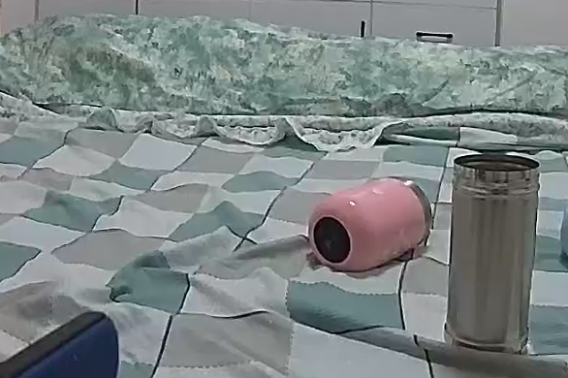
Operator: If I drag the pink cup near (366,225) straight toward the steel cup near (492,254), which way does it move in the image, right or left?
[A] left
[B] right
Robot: B
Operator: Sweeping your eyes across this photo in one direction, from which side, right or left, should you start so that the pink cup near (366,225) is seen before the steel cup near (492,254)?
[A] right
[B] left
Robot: B
